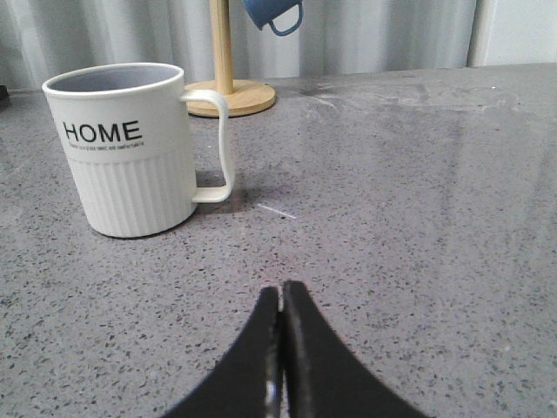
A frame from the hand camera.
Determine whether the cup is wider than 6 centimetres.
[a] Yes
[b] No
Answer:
a
